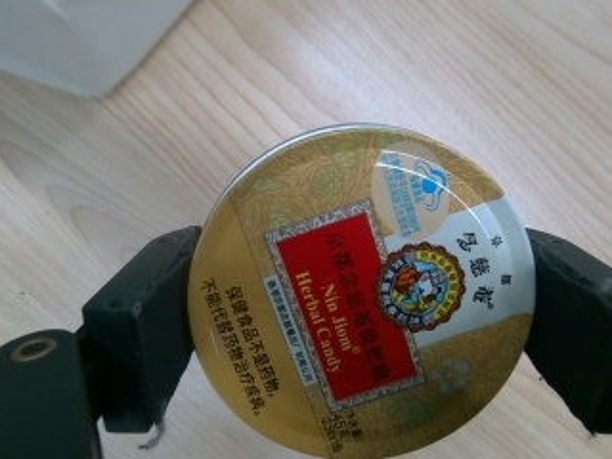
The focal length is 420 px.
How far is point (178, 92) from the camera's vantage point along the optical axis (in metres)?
0.188

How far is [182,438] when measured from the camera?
0.667 ft

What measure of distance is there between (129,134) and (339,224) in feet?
0.488

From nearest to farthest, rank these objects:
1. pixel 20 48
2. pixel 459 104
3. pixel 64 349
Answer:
pixel 64 349
pixel 20 48
pixel 459 104

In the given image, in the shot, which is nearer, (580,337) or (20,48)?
(580,337)

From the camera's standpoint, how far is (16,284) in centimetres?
19.7

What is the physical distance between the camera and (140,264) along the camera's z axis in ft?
0.263

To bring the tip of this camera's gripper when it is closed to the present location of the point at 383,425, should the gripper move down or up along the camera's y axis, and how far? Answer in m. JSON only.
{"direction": "down", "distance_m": 0.032}

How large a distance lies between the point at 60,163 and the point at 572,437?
279mm

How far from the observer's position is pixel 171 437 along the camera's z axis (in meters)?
0.203

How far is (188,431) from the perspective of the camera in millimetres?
203

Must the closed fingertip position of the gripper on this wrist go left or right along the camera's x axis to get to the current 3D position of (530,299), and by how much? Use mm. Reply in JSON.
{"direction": "right", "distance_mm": 31}

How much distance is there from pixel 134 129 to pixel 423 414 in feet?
0.553

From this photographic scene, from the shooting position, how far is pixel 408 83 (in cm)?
18.6

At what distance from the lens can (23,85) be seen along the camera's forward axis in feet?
0.616

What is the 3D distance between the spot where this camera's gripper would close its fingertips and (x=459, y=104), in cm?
11.4

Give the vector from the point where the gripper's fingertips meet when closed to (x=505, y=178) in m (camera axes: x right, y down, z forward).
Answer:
(0.080, -0.030, 0.078)

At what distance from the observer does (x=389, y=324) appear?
78mm

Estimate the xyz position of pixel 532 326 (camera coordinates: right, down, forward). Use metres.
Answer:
(0.047, 0.020, 0.085)

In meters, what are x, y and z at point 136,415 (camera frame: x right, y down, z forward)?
(-0.028, 0.031, 0.069)

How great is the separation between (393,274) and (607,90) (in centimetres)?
17.9

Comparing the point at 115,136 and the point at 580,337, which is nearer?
the point at 580,337

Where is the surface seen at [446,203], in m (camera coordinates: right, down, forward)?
(0.026, -0.005, 0.075)

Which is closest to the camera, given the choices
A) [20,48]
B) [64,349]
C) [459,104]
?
[64,349]

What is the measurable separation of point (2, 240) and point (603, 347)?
0.749ft

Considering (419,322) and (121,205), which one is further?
(121,205)

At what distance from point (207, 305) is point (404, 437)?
47mm
